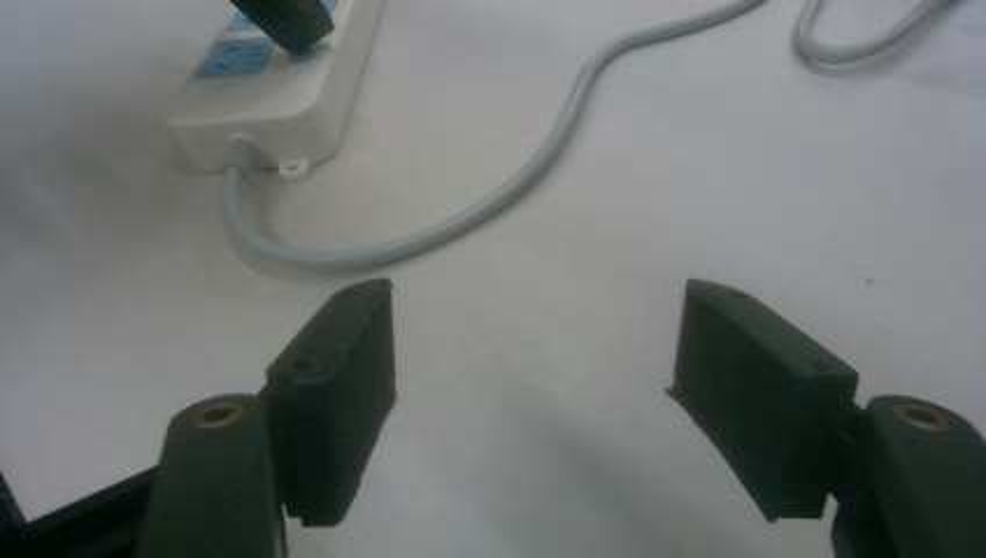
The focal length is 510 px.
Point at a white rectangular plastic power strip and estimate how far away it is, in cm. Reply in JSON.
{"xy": [266, 94], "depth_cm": 21.6}
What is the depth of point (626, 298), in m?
0.170
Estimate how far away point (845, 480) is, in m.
0.066
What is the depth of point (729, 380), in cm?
8.3
